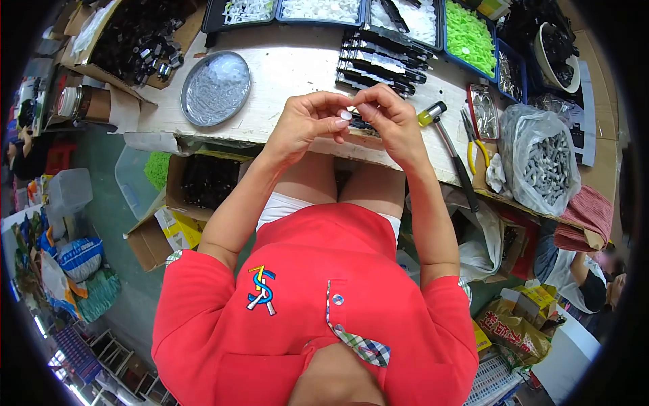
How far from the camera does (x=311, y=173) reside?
0.482 m

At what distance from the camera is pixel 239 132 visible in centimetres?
32.7

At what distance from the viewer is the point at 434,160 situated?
0.337 meters

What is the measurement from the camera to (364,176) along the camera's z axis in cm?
50.9

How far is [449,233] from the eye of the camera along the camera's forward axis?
0.267 meters

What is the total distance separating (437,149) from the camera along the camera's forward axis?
0.332 meters

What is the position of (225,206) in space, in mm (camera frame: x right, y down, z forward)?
(-131, 15, 278)

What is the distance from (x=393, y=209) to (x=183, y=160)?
756 mm

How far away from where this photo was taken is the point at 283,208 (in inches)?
18.05

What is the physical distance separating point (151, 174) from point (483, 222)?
1.521 meters

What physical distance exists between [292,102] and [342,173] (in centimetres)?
34.8

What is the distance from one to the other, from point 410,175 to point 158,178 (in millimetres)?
1254

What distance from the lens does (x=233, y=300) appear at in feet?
0.563

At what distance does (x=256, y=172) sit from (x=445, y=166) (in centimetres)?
32.9

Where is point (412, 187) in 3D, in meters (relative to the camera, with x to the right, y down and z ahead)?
(0.127, -0.012, 0.258)

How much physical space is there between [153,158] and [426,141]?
1.258 metres

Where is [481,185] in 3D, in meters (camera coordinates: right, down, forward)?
(0.341, -0.022, 0.337)

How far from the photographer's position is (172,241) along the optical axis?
2.160 ft
